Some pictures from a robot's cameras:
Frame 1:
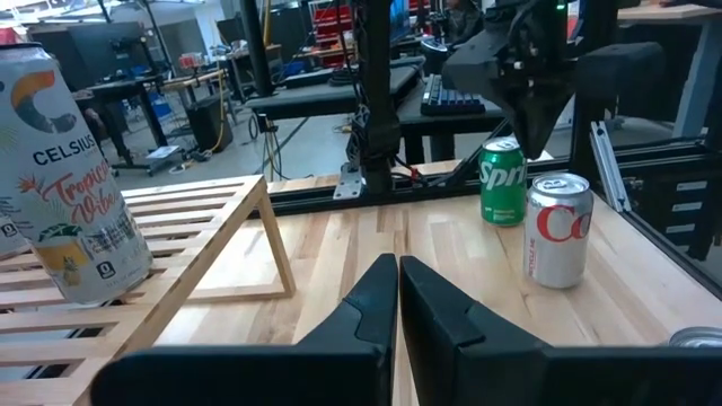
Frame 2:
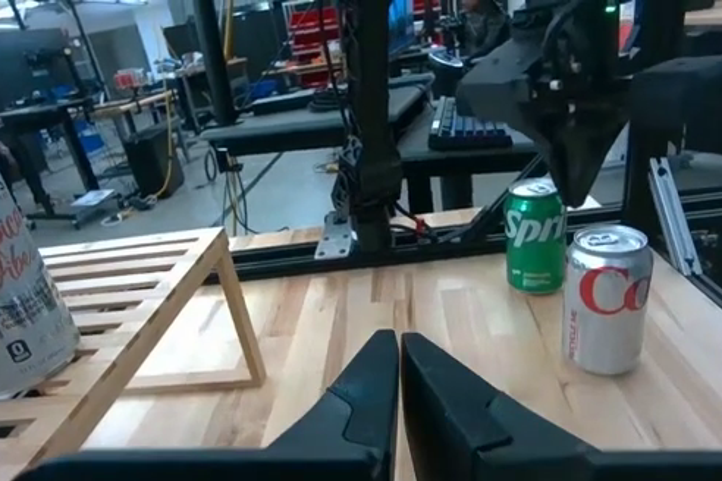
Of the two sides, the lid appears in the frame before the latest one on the right.
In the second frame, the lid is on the right.
